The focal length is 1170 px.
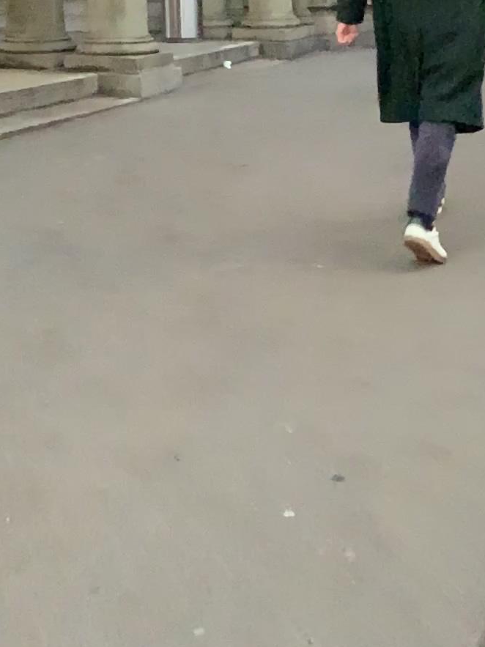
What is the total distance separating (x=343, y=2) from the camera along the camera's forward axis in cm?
443

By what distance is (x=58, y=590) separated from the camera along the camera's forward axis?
2257 millimetres

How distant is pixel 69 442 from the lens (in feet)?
9.37

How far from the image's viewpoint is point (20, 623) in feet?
7.10

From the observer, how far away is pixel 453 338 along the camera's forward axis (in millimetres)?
3458

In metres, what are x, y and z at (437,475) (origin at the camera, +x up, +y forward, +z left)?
(-0.34, 2.64, -0.44)

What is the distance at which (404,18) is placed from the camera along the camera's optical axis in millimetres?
4182

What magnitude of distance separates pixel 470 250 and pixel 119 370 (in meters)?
1.60

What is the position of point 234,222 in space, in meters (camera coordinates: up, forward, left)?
(0.41, 4.68, 0.03)

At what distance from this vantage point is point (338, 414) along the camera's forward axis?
2971 millimetres

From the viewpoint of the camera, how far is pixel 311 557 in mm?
2327

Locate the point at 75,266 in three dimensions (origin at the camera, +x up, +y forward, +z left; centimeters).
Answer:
(21, 420, 59)

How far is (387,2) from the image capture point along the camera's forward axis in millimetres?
4204
